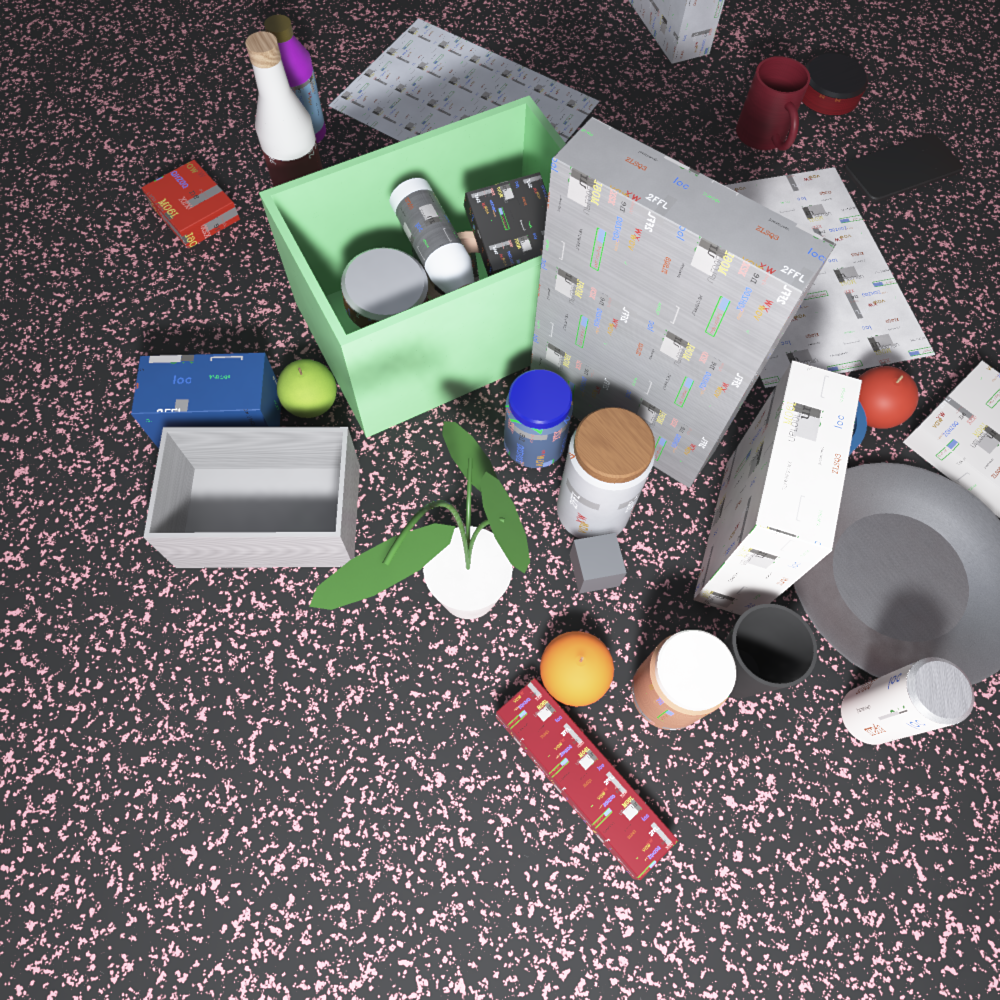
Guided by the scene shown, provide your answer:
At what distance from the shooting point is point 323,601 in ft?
1.38

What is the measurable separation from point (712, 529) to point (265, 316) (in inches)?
21.86

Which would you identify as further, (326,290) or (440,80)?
(440,80)

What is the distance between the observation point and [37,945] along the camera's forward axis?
65.6 centimetres

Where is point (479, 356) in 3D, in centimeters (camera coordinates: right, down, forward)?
(-2.1, -15.0, 82.7)

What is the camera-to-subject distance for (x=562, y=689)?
2.300 feet

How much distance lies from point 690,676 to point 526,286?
1.280ft

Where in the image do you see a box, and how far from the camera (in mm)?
(508, 221), 779 mm

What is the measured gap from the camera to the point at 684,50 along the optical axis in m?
1.09

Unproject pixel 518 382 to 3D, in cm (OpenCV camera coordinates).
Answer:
(1.8, -11.5, 77.2)

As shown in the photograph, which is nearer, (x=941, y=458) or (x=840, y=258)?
(x=941, y=458)

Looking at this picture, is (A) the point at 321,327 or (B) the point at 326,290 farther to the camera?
(B) the point at 326,290

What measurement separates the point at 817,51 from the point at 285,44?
0.73m

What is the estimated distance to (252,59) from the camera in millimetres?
771

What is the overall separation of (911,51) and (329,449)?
1.01 metres

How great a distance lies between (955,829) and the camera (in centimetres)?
70.8

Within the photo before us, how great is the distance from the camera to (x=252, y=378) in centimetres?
79.1

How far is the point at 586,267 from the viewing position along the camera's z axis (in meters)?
0.66
